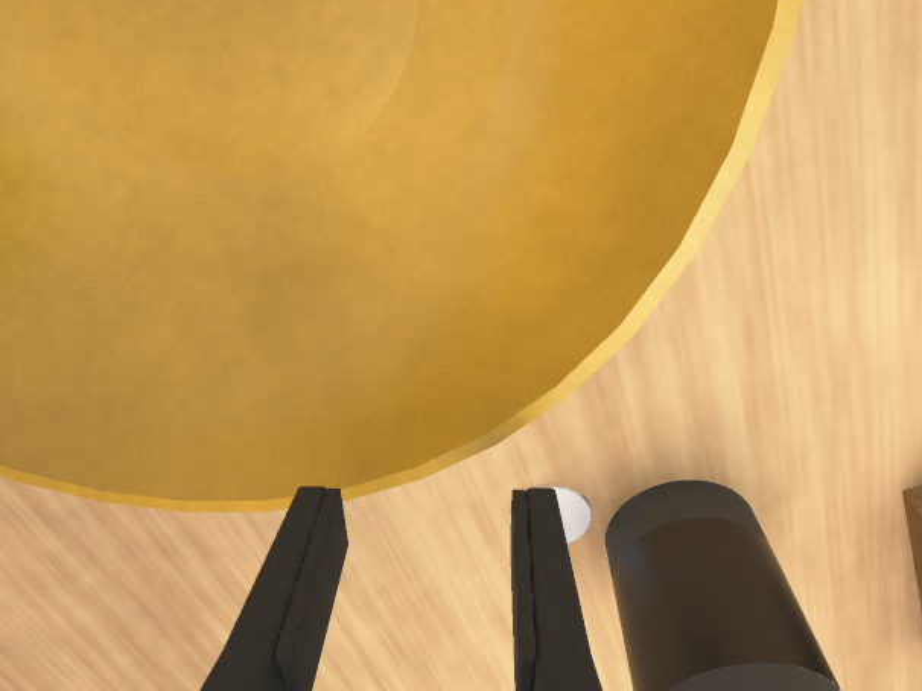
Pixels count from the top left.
Prompt: how much to nudge the hand left or right for the bowl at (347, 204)
(in centimeters)
Response: 2.2 to the left

Prompt: Gripper-to-bottle alignment offset, please. (in centimeters)
Response: 6.3 to the right / 5.1 down

Prompt: How far is the spot at (793, 165) from the end of the gripper fingers, in centimeters? Leave out the unit.
Response: 11.0

Prompt: How far do the fingertips need to slide left or right to match up with the spot at (309, 89), in centimeters?
Response: 2.7 to the left

Prompt: what's the in-plane offset to the spot at (650, 222) from the tool tip's line
(in centimeters)
Response: 3.6 to the right / 4.5 up

Prompt: wrist cam says up or down from the tool axis for the bowl?
Response: up

